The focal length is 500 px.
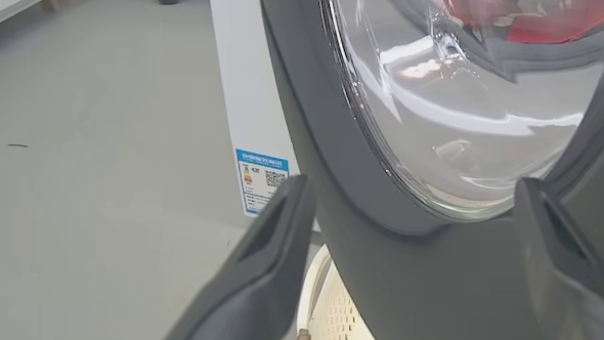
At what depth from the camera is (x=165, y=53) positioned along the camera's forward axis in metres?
0.996

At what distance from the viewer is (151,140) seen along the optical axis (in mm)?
811

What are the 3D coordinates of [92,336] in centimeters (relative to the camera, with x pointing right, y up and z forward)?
(-20.7, -16.9, 57.7)

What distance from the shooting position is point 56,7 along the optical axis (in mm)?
1148

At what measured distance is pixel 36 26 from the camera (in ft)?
3.559

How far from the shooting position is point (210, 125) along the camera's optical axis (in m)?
0.831

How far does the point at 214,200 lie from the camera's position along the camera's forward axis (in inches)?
27.92

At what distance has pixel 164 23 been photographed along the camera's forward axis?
3.557ft

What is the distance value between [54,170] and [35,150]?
0.199 ft

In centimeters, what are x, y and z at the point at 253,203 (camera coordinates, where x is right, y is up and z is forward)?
(-5.4, -3.9, 63.2)

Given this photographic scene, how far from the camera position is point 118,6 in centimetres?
114.9

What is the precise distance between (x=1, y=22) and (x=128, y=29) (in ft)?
0.790

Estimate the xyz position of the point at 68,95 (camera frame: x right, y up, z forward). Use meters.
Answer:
(-0.368, 0.122, 0.902)

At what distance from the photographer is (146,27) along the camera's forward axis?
3.535ft
